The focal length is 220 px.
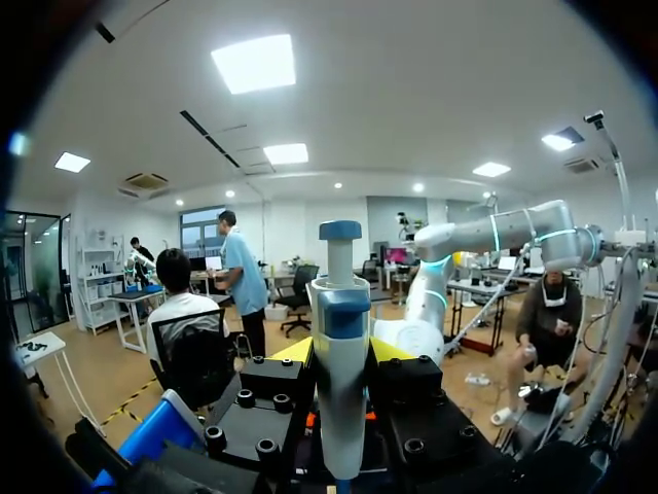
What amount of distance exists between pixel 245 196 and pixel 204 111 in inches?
125.59

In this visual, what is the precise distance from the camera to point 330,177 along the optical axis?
3.94m

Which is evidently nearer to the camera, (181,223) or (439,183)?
(439,183)

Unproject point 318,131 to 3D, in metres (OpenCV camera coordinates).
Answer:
(-0.262, -1.552, 2.363)

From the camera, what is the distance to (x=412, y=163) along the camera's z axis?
344.9 cm

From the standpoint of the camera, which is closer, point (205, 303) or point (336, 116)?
point (205, 303)

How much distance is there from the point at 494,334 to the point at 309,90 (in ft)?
10.08

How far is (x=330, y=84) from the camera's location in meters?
1.50

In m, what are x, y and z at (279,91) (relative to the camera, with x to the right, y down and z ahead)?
(-0.546, -1.505, 1.499)

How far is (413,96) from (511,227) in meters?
1.94

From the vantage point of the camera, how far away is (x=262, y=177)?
3577mm

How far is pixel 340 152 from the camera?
3060 millimetres

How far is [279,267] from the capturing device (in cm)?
485.5

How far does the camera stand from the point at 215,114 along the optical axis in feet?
5.27

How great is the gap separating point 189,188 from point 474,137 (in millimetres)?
4920

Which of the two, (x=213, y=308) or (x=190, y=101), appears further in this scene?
(x=190, y=101)

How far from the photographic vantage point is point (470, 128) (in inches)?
79.91
